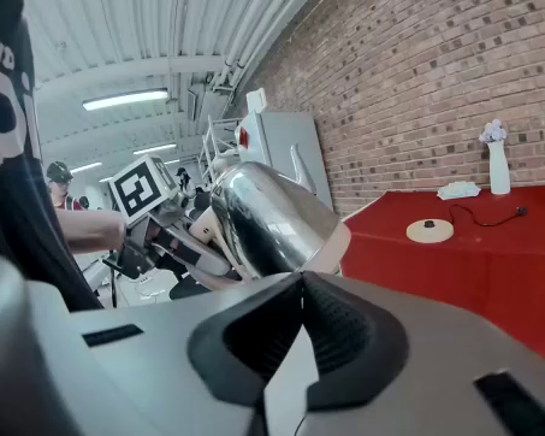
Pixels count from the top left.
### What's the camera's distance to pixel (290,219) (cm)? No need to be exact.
Roughly 21 cm from the viewpoint.

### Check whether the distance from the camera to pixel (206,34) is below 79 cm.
No

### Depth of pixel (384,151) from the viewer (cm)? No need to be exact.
100 cm.

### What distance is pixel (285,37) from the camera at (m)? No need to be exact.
Somewhere near 1.35 m.

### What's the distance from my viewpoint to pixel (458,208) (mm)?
It's about 513 mm away.

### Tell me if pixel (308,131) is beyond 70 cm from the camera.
Yes

